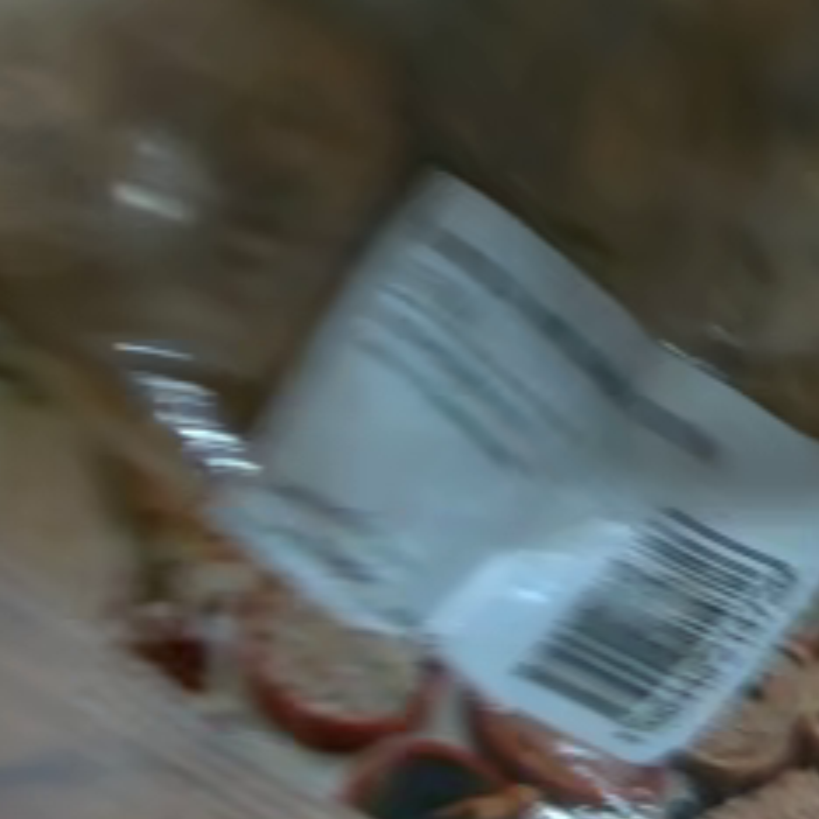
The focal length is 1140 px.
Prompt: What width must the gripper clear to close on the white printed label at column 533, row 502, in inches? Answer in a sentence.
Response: Side to side, the width of the white printed label at column 533, row 502 is about 1.9 inches.

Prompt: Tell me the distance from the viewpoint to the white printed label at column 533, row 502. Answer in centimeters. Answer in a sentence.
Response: The camera sees the white printed label at column 533, row 502 at a depth of 9.8 centimeters.

